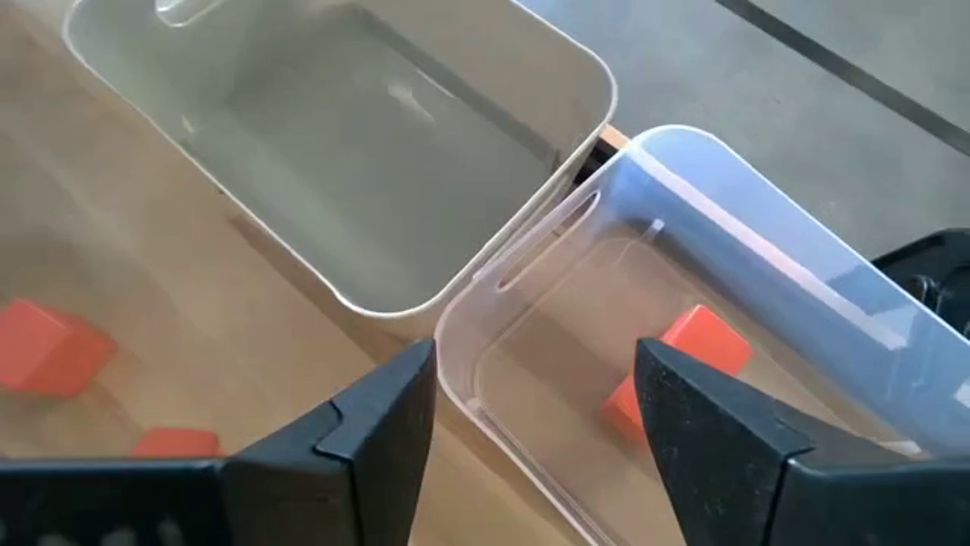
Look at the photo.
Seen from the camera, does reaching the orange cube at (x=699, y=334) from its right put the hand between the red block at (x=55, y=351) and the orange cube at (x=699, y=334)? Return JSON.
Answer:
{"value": "no"}
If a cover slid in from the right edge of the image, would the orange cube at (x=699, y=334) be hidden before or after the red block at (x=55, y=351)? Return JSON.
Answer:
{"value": "before"}
